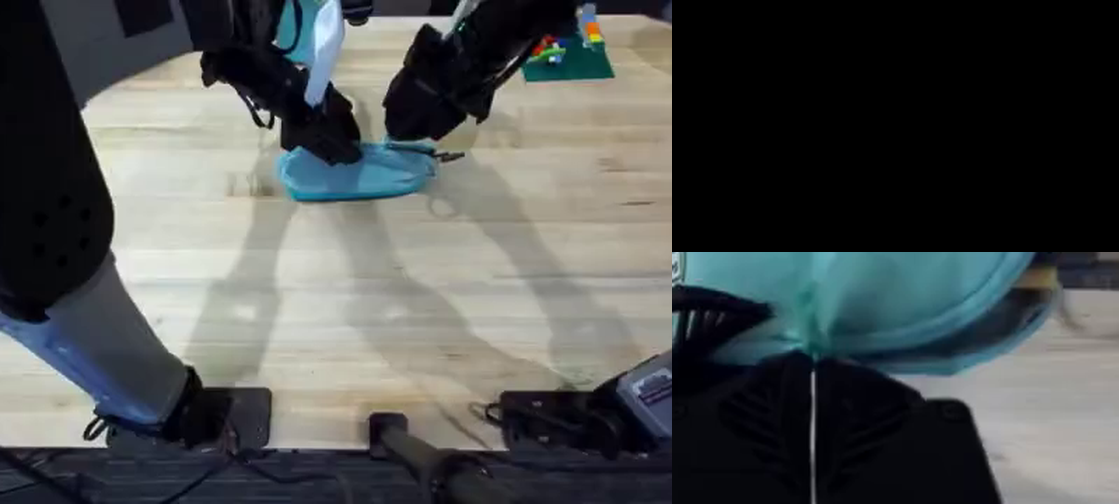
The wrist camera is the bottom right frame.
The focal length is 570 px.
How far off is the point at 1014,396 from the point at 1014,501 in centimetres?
8.6

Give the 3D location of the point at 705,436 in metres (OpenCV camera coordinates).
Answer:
(-0.046, 0.014, 0.135)

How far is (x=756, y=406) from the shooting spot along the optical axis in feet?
0.493

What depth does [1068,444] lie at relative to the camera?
13.07 inches

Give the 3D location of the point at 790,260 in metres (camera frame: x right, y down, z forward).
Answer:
(-0.044, -0.050, 0.234)

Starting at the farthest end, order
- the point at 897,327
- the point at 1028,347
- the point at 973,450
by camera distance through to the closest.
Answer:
the point at 1028,347 → the point at 897,327 → the point at 973,450

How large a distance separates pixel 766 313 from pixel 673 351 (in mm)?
41

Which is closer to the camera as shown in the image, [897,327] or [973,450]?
[973,450]

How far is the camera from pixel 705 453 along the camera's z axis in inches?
5.09

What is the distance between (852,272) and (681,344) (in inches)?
2.94

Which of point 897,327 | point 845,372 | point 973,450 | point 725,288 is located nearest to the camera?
point 973,450

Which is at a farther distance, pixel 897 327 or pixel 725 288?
pixel 725 288

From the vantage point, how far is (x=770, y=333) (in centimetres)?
22.7

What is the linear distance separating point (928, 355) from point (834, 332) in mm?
37

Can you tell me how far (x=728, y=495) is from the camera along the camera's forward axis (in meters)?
0.118

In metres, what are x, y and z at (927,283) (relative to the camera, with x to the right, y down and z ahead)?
(0.011, -0.033, 0.203)

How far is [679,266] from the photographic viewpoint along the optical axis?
0.260m

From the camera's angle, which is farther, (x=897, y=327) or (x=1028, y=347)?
(x=1028, y=347)

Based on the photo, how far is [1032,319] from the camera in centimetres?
21.3

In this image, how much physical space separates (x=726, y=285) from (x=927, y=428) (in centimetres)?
14.1

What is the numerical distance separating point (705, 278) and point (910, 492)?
17.2cm

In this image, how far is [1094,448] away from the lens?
328mm

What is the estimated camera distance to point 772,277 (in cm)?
23.6
